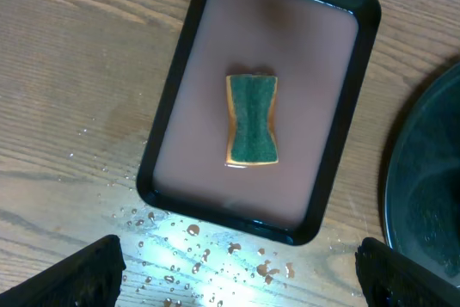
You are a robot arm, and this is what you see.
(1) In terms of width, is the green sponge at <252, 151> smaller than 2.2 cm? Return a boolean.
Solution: false
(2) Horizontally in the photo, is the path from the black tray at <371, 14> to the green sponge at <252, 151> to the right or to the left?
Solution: left
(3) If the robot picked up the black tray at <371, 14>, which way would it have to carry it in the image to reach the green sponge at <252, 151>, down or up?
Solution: down
